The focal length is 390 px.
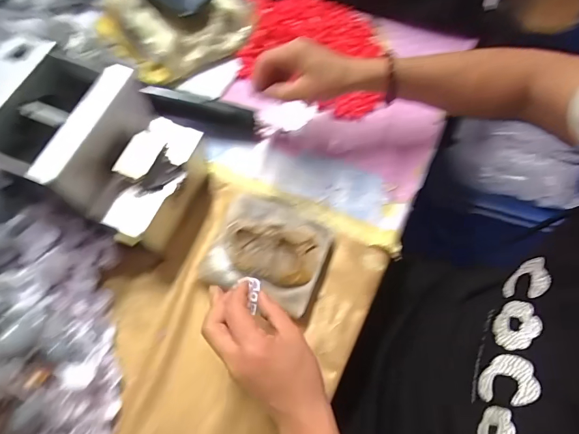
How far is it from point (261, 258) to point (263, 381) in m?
0.145

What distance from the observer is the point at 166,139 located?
397 mm

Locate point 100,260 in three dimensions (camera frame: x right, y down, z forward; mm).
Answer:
(-197, 45, 407)

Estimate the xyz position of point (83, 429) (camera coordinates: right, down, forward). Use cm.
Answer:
(-18.6, 19.2, 35.2)

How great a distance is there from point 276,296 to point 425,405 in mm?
172

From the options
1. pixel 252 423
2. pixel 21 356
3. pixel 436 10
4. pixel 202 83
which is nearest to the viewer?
pixel 21 356

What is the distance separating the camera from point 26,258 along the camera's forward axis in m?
0.373

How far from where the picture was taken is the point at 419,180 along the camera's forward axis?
479 mm

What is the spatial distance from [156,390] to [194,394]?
38 millimetres

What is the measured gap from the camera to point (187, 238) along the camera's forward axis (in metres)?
0.445

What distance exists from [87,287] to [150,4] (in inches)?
14.84

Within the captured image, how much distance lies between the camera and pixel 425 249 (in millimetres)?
1076

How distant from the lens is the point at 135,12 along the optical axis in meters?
0.501

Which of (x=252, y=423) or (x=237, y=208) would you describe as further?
(x=237, y=208)

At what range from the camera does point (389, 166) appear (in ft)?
1.627

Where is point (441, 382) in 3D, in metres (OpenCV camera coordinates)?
(0.143, 0.156, 0.367)

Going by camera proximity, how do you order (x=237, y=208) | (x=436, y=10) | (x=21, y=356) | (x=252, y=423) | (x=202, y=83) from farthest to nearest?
(x=436, y=10) > (x=202, y=83) > (x=237, y=208) > (x=252, y=423) > (x=21, y=356)

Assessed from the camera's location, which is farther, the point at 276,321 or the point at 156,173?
the point at 156,173

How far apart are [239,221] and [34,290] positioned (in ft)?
0.665

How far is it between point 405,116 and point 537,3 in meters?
0.914

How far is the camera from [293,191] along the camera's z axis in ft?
1.552

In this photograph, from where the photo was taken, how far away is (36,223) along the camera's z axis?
1.268 feet

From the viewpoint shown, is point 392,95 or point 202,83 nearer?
point 392,95
